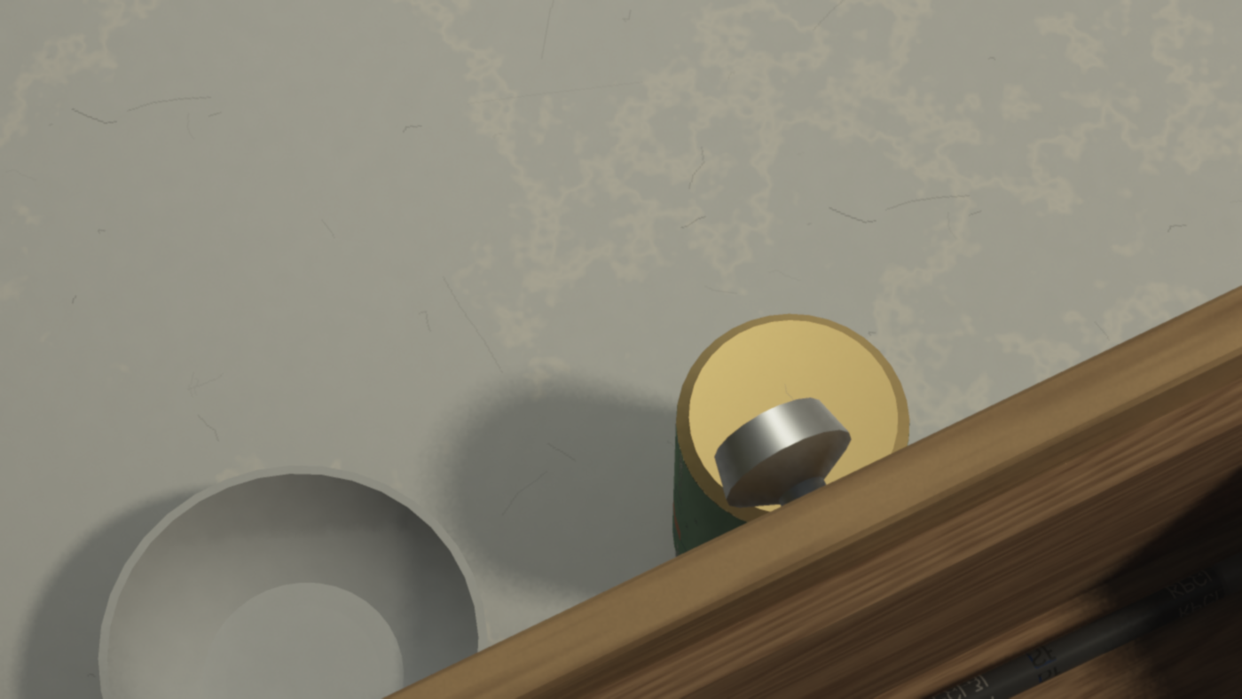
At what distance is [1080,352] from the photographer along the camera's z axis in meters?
1.131

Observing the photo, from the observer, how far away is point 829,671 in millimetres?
617

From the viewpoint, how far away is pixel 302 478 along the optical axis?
3.524 ft

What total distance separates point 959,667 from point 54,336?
55.5cm

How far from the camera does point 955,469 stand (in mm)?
582

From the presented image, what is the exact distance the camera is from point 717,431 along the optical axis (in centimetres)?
100.2

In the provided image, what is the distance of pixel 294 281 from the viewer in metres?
1.143

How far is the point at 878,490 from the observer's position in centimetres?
58.0

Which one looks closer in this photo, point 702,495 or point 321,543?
point 702,495

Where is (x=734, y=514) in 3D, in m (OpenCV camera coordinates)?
(0.035, 0.052, 0.996)

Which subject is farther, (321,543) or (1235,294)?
(321,543)

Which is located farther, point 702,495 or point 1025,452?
point 702,495

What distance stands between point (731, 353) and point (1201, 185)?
0.235 meters

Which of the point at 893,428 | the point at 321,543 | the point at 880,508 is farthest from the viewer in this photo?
the point at 321,543

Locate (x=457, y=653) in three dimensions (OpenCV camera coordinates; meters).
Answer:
(-0.055, 0.102, 1.065)

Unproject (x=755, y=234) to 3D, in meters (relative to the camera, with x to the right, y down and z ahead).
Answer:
(0.049, -0.042, 1.150)

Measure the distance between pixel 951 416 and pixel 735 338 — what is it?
0.137m

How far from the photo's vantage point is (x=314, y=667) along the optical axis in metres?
1.083

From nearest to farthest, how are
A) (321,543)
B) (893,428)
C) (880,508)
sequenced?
(880,508) → (893,428) → (321,543)

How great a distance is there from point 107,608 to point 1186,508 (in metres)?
0.505

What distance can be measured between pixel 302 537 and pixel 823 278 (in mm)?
209

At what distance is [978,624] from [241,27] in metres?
0.608

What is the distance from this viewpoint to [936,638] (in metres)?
0.635
